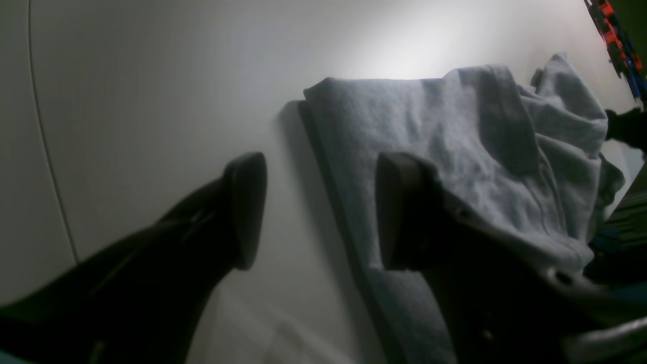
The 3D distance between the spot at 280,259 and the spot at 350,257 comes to 0.046 m.
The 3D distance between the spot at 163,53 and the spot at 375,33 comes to 0.173 m.
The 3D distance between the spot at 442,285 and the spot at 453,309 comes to 0.006 m.
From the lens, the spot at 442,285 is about 0.079 m away.
